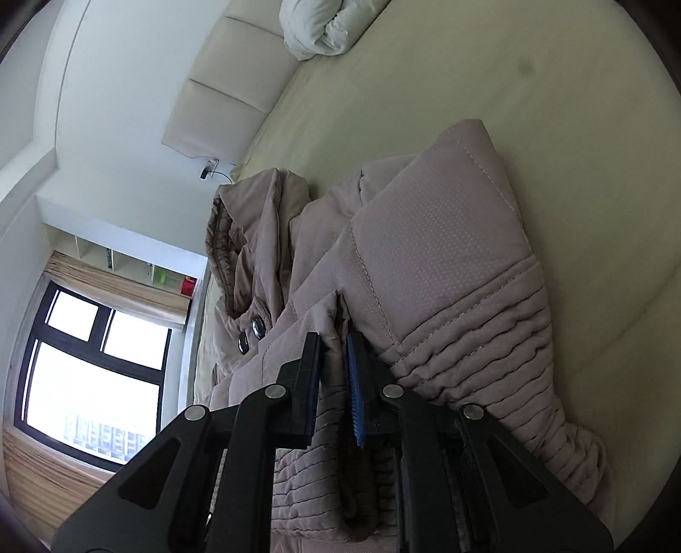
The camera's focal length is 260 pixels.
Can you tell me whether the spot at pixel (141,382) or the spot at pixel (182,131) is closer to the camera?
For the spot at pixel (141,382) versus the spot at pixel (182,131), closer to the camera is the spot at pixel (182,131).
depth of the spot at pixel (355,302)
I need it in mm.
In camera coordinates, the spot at pixel (355,302) has a depth of 127 mm.
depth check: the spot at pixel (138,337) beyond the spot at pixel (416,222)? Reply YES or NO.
YES.
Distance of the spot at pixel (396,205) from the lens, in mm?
In camera coordinates, the spot at pixel (396,205) has a depth of 118 mm.
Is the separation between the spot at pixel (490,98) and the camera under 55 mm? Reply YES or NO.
NO.
